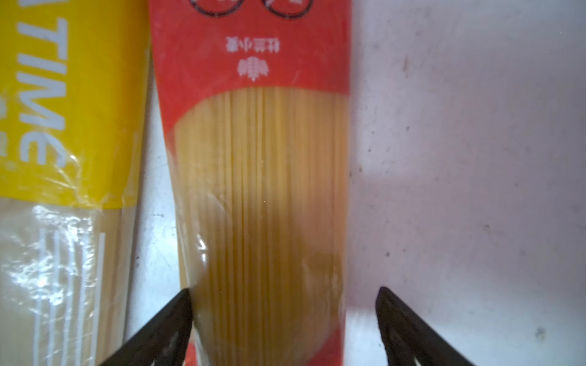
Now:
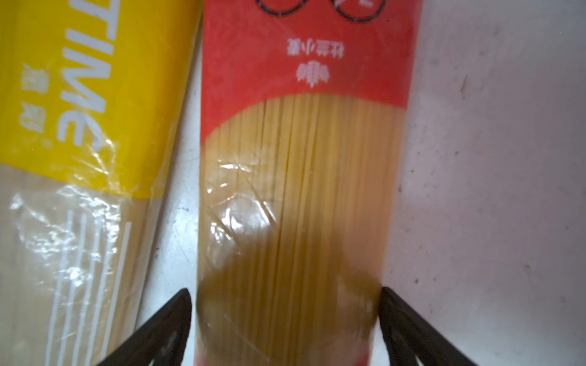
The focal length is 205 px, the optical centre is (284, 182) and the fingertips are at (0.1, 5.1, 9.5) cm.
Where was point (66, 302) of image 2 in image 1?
[48, 319]
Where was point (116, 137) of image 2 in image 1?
[79, 152]
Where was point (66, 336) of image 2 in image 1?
[52, 354]
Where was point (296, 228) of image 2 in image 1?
[256, 216]
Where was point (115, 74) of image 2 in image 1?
[71, 92]
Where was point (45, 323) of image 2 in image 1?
[29, 343]
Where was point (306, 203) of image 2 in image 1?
[262, 191]
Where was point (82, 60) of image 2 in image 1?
[37, 82]
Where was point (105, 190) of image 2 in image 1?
[74, 205]
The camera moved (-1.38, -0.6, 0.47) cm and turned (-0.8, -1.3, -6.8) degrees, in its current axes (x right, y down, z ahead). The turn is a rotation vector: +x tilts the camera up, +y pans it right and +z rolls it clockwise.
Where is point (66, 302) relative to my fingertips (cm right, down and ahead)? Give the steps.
Match in image 1: (48, 319)
Lens distortion: small
Corrected for the turn = (48, 319) rotated by (0.8, 1.3, 6.8) degrees = (47, 284)
Shift in x = 47 - 66 = -19 px
Pixels from centre = 47 - 284 = -237 px
Depth = (focal length × move right - pixels from centre × move ahead) / shift = (205 × (-1.38) - (-237) × 0.47) / (-19) = (-282.9 - (-111.39)) / (-19) = -171.51 / (-19) = 9.0 cm
Right of the camera ≈ -9.5 cm
Down from the camera ≈ 5.0 cm
Offset = (right, down, depth) - fingertips = (-9.5, 5.0, 9.0) - (0.1, 5.1, 9.5) = (-9.6, -0.1, -0.5) cm
Is that point where the fingertips would close? no
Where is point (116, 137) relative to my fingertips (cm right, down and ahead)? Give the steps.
Match in image 1: (79, 152)
Lens distortion: small
Corrected for the turn = (79, 152) rotated by (0.8, 1.3, 6.8) degrees = (93, 126)
Shift in x = 93 - 116 = -23 px
Pixels from centre = 93 - 284 = -191 px
Depth = (focal length × move right - pixels from centre × move ahead) / shift = (205 × (-1.38) - (-191) × 0.47) / (-23) = (-282.9 - (-89.77)) / (-23) = -193.13 / (-23) = 8.4 cm
Right of the camera = (x - centre x) × depth / focal length = (116 - 284) × 8.4 / 205 = -6.9 cm
Down from the camera = (y - centre y) × depth / focal length = (137 - 182) × 8.4 / 205 = -1.8 cm
Offset = (right, down, depth) - fingertips = (-6.9, -1.8, 8.4) - (0.1, 5.1, 9.5) = (-7.0, -6.9, -1.1) cm
Is that point where the fingertips would close? no
